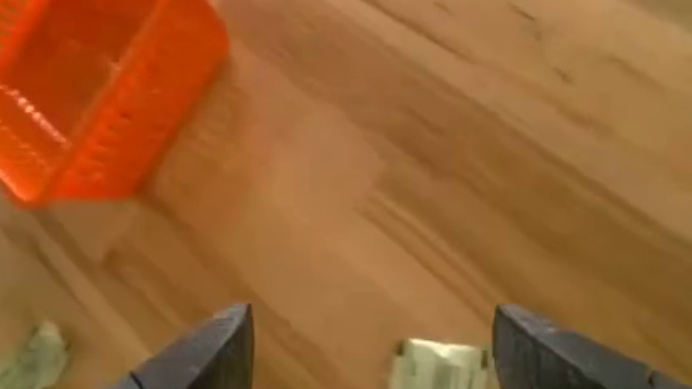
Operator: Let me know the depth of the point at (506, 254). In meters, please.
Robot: Somewhere near 0.194 m.
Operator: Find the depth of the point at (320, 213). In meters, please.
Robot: It's 0.222 m away.
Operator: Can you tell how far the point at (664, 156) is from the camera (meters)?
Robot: Around 0.185 m.
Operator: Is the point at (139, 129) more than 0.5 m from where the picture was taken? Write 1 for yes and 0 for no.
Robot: 0
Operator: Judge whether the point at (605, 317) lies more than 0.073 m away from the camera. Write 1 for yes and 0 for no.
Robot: 1
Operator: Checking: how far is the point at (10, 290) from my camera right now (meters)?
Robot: 0.270 m.
